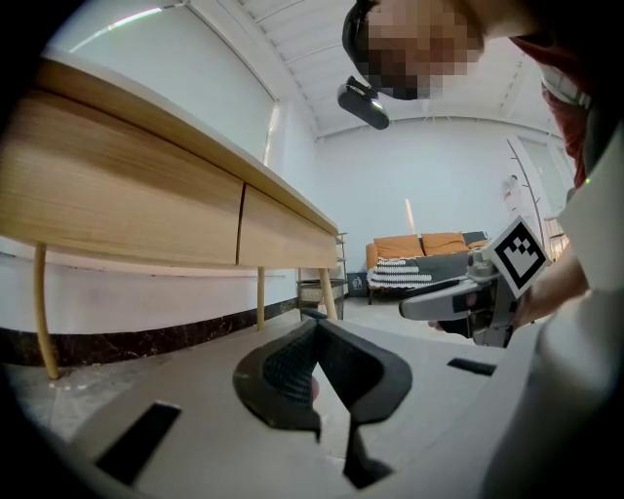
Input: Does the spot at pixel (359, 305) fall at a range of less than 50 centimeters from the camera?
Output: No
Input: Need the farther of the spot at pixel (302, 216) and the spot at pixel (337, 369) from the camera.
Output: spot at pixel (302, 216)
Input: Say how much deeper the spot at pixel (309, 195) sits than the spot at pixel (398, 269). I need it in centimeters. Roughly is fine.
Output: 70
